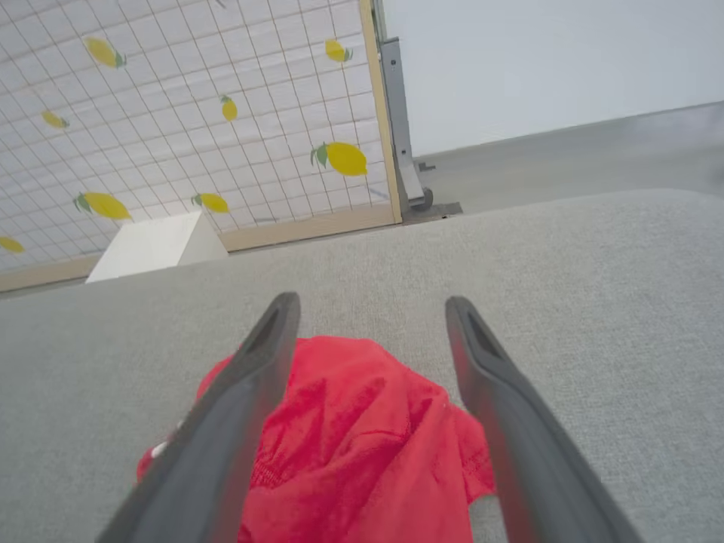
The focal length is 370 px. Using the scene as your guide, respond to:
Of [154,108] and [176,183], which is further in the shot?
[176,183]

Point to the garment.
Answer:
(360, 446)

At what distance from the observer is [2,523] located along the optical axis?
0.224 metres

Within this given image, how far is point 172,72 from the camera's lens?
2.245 feet

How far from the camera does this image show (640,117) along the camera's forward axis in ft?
3.182

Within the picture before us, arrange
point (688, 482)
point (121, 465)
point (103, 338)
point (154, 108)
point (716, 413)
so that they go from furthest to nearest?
1. point (154, 108)
2. point (103, 338)
3. point (121, 465)
4. point (716, 413)
5. point (688, 482)

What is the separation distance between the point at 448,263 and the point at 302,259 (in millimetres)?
142

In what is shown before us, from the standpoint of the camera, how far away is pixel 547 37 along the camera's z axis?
0.825 m

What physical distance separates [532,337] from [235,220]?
32.42 inches

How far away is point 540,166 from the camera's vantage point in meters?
1.015

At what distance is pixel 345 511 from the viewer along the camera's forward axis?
16.1 centimetres

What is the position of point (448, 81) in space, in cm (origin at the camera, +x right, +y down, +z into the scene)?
(20.8, -45.9, 88.6)

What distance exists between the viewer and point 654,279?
0.279 m

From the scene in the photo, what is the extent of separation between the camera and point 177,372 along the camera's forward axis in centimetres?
28.7

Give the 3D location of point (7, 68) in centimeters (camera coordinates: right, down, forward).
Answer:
(-66.6, -38.3, 65.5)

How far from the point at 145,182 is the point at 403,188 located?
610 mm

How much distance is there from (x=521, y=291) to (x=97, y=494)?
0.323 metres

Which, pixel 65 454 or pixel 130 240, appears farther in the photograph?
pixel 130 240
